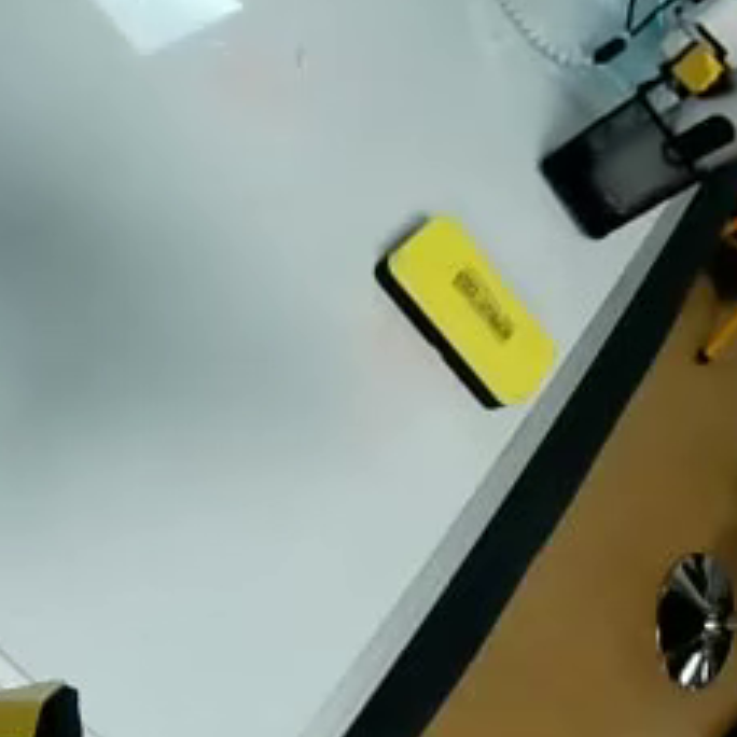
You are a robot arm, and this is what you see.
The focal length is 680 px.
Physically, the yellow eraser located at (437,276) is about 10.9 cm in length.
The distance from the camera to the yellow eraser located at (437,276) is 36.1 cm.
